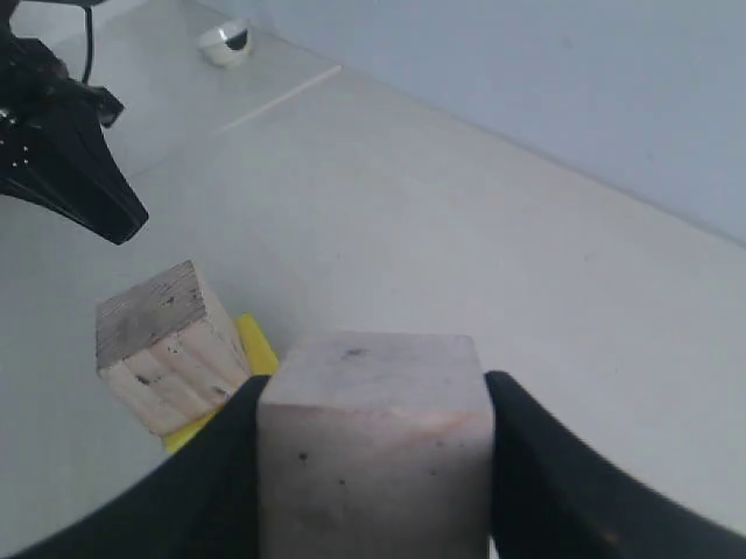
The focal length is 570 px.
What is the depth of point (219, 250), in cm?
64.4
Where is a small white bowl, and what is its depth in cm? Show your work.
Location: (226, 43)
Edge pixels: (205, 55), (249, 35)
Apparent span = √((249 − 205)² + (55 − 35)²) = 48 px
Real span ≈ 9.8 cm
Depth = focal length × real span ÷ apparent span = 570 × 9.8 ÷ 48 = 116.4 cm
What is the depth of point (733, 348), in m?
0.370
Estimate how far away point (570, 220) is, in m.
0.506
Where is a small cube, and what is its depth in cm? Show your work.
Location: (169, 354)
Edge pixels: (108, 382), (230, 318)
Apparent span = √((230 − 108)² + (382 − 318)²) = 138 px
Real span ≈ 5.8 cm
Depth = focal length × real span ÷ apparent span = 570 × 5.8 ÷ 138 = 24.0 cm
